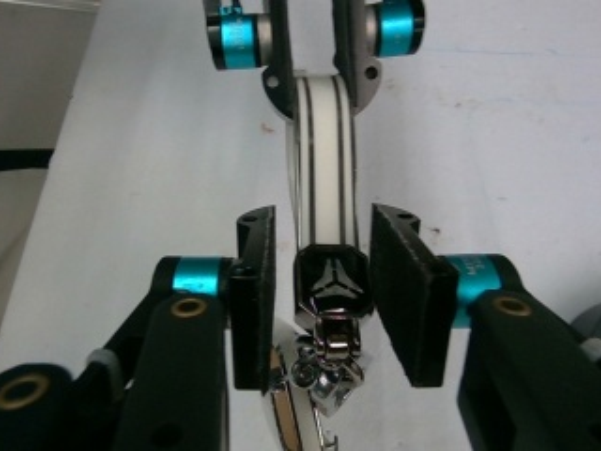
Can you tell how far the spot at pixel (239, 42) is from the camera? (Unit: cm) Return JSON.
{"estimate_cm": 11.3}
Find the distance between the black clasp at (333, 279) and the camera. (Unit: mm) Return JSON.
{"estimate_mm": 91}
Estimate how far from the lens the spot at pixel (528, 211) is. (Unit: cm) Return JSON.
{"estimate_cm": 28.6}
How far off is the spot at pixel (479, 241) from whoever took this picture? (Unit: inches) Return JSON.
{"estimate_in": 10.7}
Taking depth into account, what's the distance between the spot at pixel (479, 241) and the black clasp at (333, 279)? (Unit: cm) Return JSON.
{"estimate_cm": 21.1}
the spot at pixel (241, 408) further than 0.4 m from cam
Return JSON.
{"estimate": false}
